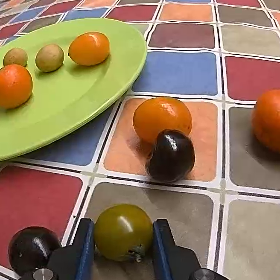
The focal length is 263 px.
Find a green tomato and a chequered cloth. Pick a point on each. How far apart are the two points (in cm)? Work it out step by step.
Green tomato: pixel (124, 231), depth ≈ 10.8 cm
Chequered cloth: pixel (276, 41), depth ≈ 22.5 cm
Difference across the image ≈ 22.5 cm
Depth difference = 22.5 - 10.8 = 11.7 cm
Distance = √(difference across the image² + depth difference²) = √(22.5² + 11.7²) = 25.4 cm
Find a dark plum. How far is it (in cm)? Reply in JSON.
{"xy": [171, 156], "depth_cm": 12.9}
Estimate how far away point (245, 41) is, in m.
0.23
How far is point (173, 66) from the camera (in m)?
0.22
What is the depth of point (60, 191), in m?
0.16
